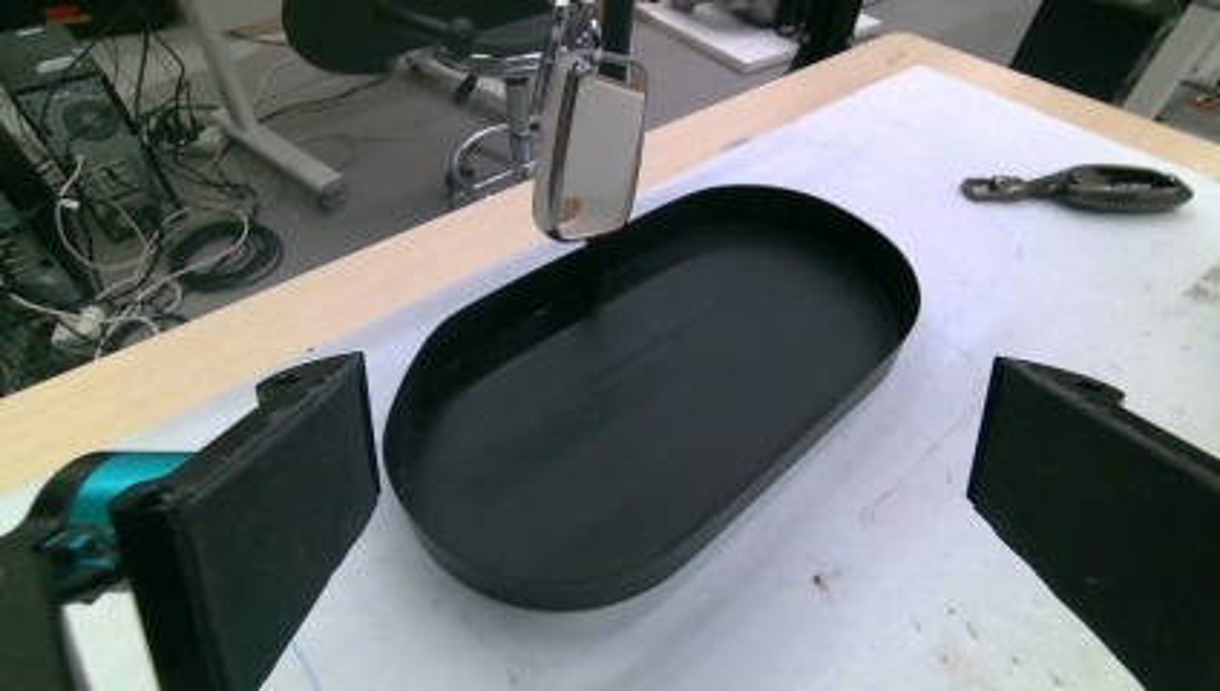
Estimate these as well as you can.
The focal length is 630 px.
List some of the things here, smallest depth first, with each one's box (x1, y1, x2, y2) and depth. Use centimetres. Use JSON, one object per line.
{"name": "rectangular mirror", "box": [532, 52, 647, 242], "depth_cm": 20.7}
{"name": "black oval tray", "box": [386, 187, 921, 610], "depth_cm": 29.6}
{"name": "black pliers", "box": [961, 164, 1194, 213], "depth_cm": 43.1}
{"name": "black computer tower", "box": [0, 127, 92, 308], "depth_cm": 114.3}
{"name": "black computer tower", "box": [0, 23, 178, 239], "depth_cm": 116.0}
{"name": "black computer tower", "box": [1010, 0, 1188, 104], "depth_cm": 165.0}

